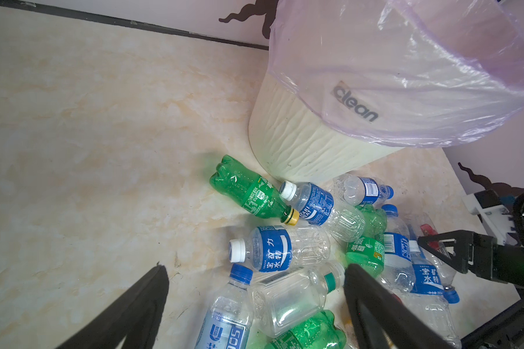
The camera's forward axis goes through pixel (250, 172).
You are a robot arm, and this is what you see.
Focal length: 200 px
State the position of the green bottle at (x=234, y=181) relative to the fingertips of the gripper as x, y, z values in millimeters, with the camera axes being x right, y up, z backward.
(-31, 29, -217)
